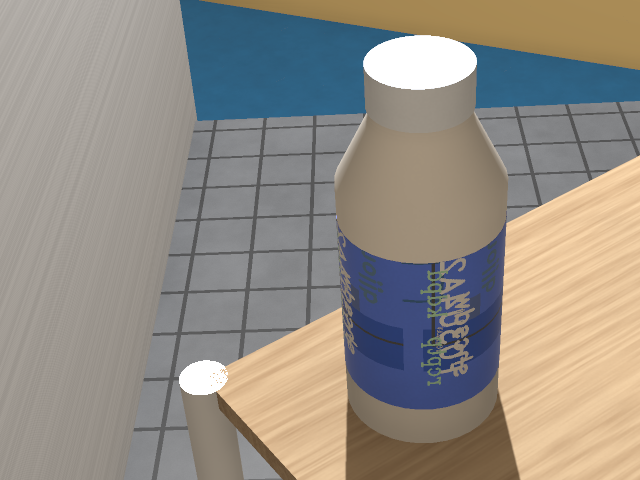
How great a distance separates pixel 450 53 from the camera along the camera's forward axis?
0.296 metres

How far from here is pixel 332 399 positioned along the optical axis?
0.364m

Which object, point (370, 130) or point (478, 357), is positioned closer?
point (370, 130)

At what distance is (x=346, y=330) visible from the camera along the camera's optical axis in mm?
342

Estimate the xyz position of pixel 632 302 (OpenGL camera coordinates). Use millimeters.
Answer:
(111, -22, -394)

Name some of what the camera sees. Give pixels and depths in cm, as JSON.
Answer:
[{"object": "bottle", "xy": [421, 245], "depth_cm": 30.0}]

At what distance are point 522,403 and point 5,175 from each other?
11.34 inches

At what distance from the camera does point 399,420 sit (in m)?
0.343

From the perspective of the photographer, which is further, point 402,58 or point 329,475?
point 329,475

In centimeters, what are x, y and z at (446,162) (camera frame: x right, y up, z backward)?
(3.4, 2.1, -29.4)

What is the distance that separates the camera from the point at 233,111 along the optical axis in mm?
2609

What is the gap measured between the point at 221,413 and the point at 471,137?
0.139 meters

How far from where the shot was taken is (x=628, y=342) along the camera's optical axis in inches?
14.86

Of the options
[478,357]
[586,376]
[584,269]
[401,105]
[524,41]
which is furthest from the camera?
[524,41]

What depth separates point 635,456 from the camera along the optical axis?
33.7cm

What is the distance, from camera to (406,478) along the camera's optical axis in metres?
0.336

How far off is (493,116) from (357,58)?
1.725m

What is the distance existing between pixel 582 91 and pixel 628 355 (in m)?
2.303
